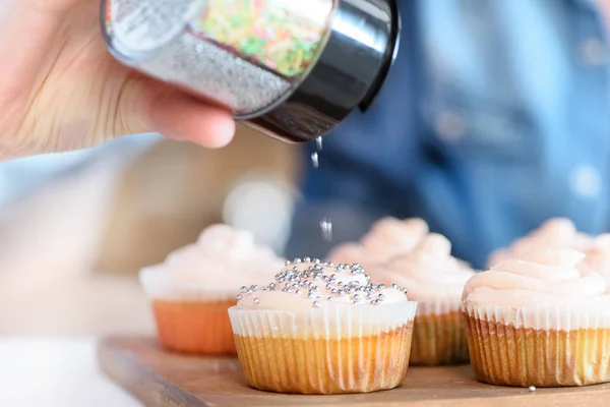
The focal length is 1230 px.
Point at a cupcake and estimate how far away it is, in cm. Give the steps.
Location: (322, 332)
Endpoints: (233, 328), (410, 334)
Size in pixels = sqrt((410 - 233)^2 + (334 - 328)^2) = 177 px
Actual size ≈ 6.2 cm
Distance from the camera = focal length * actual size / size in pixels = 1230 * 6.2 / 177 = 43.1 cm
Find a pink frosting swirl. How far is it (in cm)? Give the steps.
Location: (211, 265)
Endpoints: (141, 281), (272, 251)
Size in pixels = sqrt((272 - 141)^2 + (281 - 251)^2) = 134 px
Actual size ≈ 6.2 cm
Distance from the camera = focal length * actual size / size in pixels = 1230 * 6.2 / 134 = 56.9 cm
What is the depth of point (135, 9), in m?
0.36
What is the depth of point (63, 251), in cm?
74.8
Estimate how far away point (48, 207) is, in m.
0.74
